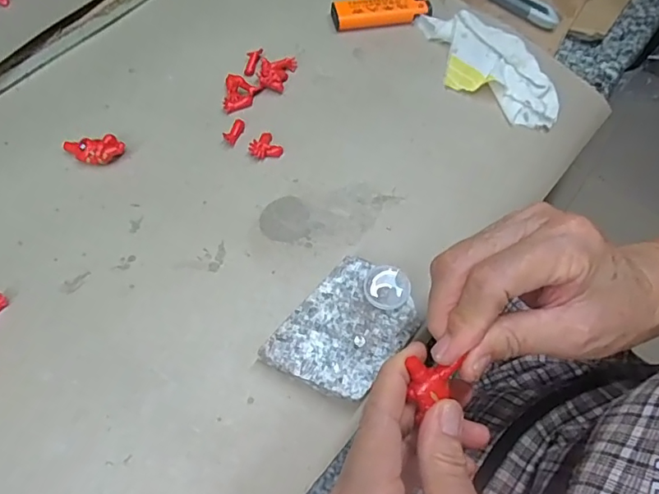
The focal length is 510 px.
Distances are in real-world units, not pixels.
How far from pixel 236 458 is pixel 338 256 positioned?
133 millimetres

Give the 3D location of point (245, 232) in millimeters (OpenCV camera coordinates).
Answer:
(-55, -9, 333)

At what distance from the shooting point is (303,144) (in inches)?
14.47

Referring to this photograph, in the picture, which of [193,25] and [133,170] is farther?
[193,25]

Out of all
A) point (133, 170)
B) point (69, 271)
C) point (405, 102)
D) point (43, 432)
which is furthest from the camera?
point (405, 102)

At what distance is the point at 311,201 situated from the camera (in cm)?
34.7

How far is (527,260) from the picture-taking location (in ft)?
0.69

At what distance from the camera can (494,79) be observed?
0.38 meters

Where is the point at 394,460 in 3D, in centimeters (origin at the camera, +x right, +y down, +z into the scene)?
(2.5, 8.3, 19.8)

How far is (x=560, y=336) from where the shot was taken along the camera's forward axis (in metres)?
0.23

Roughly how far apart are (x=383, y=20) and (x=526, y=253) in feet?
0.91

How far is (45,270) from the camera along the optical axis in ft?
1.03

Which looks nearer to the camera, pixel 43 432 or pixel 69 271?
pixel 43 432

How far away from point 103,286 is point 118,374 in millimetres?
57

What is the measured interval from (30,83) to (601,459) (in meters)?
0.44

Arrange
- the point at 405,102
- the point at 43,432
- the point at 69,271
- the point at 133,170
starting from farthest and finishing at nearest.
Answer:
the point at 405,102
the point at 133,170
the point at 69,271
the point at 43,432

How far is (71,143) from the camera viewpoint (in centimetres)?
35.0

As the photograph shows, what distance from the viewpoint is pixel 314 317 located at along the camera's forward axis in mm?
292

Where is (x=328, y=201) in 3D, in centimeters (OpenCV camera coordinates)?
(-0.1, -3.1, 34.8)

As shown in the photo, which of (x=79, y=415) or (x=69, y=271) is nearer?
(x=79, y=415)

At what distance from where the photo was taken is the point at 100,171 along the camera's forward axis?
34.7 cm

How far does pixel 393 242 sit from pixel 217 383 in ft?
0.46

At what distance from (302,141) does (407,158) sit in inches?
3.02
